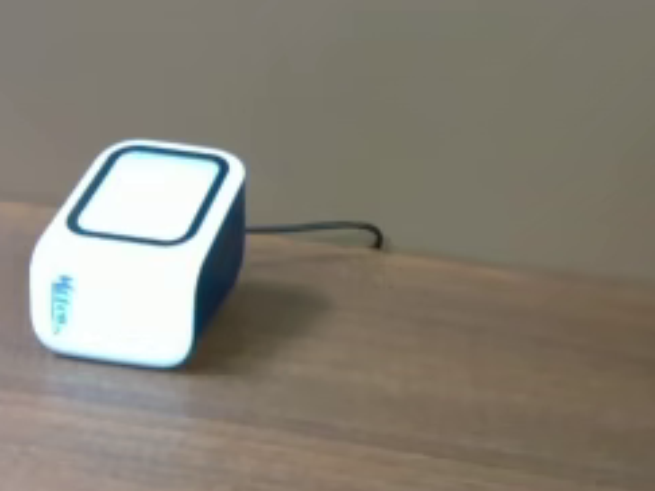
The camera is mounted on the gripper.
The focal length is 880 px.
pixel 448,427 camera range (centimeters): 44
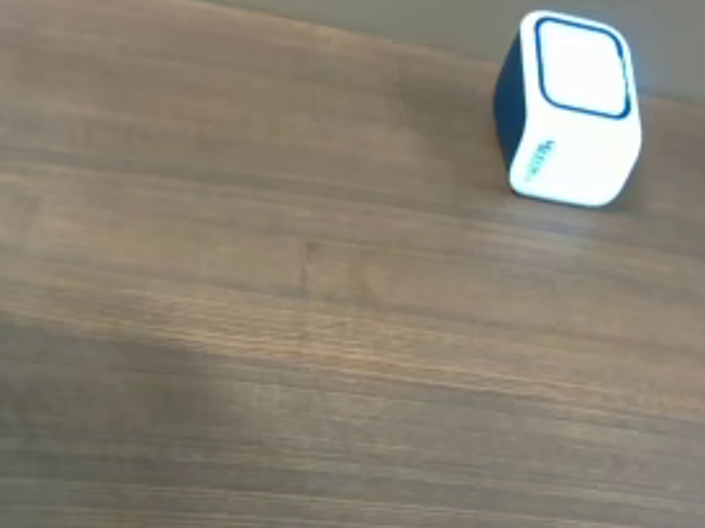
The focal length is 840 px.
pixel 642,429 camera range (centimeters): 48
